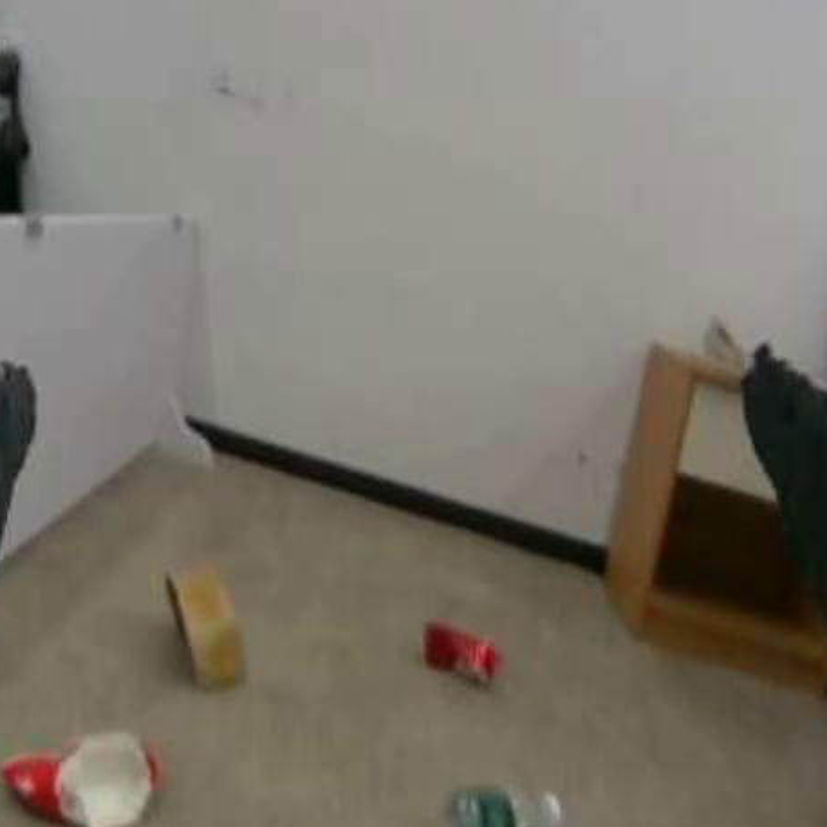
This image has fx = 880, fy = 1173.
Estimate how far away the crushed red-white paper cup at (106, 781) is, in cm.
89.9
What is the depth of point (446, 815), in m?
1.07
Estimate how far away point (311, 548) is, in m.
1.76
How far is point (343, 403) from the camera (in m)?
2.10
